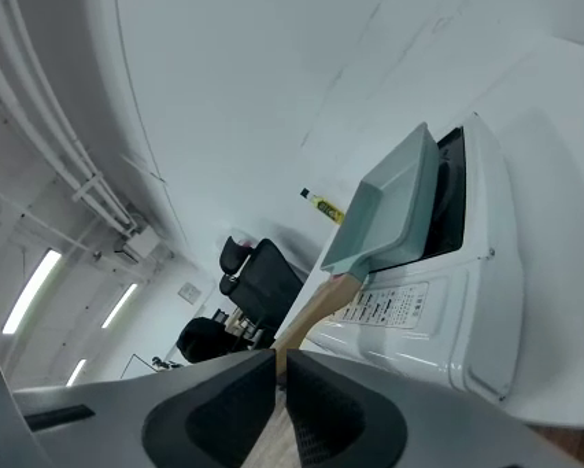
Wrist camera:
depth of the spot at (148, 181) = 206 cm
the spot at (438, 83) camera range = 40 cm
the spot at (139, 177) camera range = 213 cm
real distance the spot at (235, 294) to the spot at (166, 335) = 354 cm
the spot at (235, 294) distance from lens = 212 cm
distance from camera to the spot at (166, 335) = 408 cm
